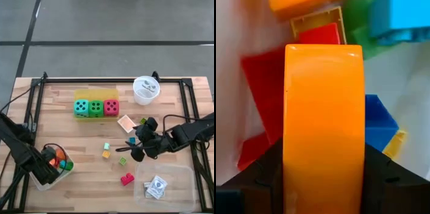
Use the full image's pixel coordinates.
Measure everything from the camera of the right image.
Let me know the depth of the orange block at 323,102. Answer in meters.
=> Depth: 0.072 meters.
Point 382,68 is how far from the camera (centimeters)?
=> 16.3 centimeters or so.
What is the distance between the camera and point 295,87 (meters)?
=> I'd estimate 0.071 meters.
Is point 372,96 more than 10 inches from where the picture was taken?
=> no
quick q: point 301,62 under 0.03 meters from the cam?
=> no
